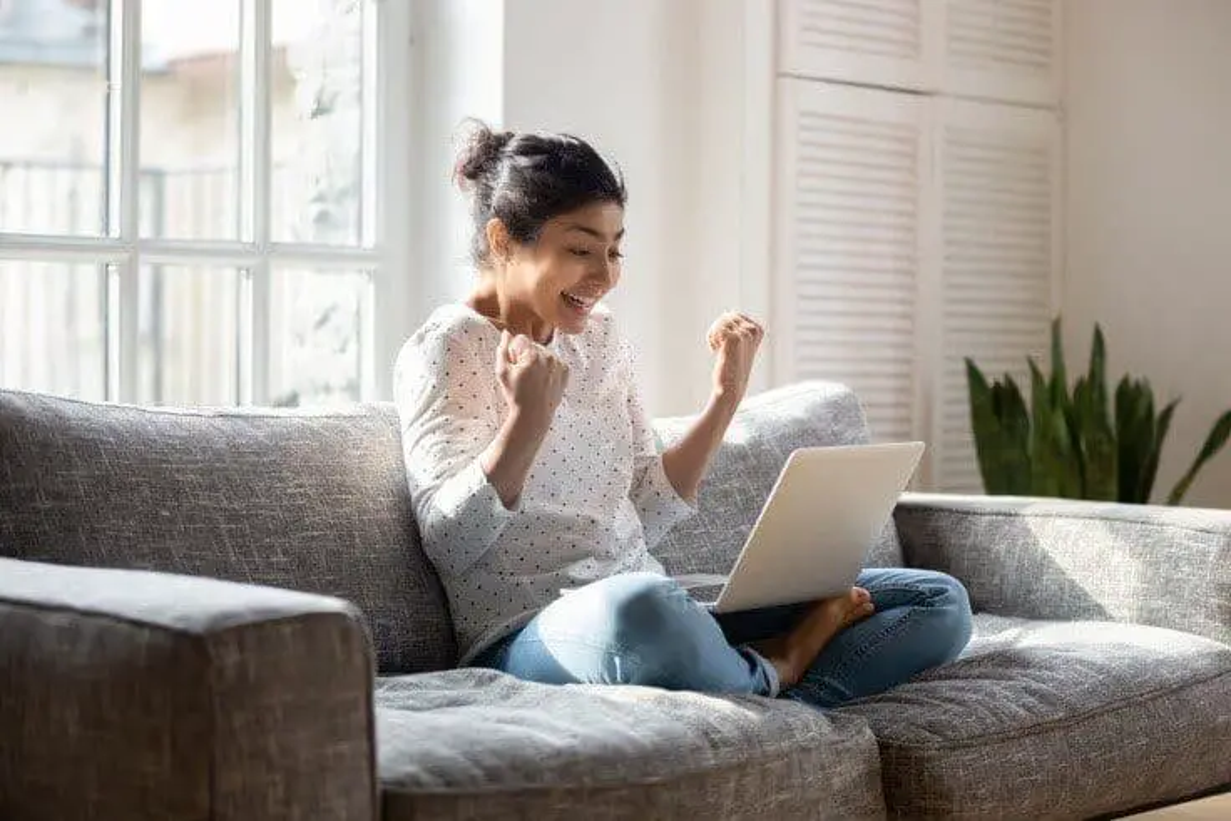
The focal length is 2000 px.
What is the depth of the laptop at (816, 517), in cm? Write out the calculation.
Endpoints: (710, 609), (923, 444)
Real size ≈ 35.0 cm
Size in pixels = √((923 - 710)² + (609 - 444)²) = 269 px
Depth = focal length · real size / size in pixels = 2000 · 35.0 / 269 = 260.2 cm
